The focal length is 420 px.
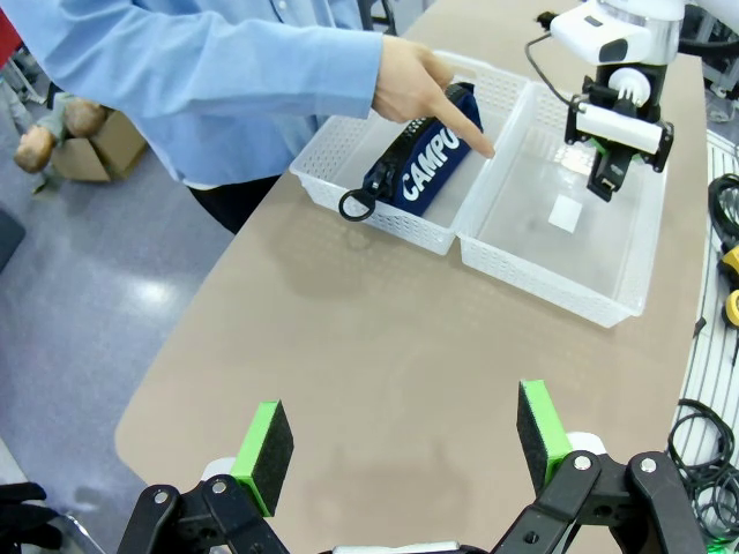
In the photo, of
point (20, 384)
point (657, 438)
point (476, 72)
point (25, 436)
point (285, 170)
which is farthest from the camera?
point (20, 384)

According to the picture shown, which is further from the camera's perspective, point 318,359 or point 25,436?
point 25,436

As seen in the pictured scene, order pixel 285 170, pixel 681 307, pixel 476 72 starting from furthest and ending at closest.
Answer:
pixel 285 170 → pixel 476 72 → pixel 681 307

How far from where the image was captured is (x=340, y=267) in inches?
19.94

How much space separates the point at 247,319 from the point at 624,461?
0.467 metres

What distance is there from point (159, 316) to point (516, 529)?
1764mm

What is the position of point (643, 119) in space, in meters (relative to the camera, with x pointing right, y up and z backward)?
(0.266, 0.162, -0.327)

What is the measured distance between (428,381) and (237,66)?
1.203 feet

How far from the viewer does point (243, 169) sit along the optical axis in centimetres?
59.3

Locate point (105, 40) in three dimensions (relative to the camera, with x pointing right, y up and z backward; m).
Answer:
(-0.262, 0.240, -0.302)

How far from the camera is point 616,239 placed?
478 millimetres

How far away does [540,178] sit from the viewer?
1.730ft

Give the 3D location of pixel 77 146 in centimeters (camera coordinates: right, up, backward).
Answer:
(-150.8, 71.1, -169.3)

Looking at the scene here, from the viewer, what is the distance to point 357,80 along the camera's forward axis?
33.9cm

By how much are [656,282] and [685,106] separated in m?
0.411

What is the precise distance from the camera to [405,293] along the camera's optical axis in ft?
1.583

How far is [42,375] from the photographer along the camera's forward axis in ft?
5.010

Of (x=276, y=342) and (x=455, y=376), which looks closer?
(x=455, y=376)

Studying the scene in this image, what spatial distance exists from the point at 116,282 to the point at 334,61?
1779mm

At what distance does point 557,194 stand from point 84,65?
0.584 meters

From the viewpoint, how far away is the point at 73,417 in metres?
1.429

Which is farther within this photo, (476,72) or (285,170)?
(285,170)

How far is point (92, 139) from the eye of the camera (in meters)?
1.655
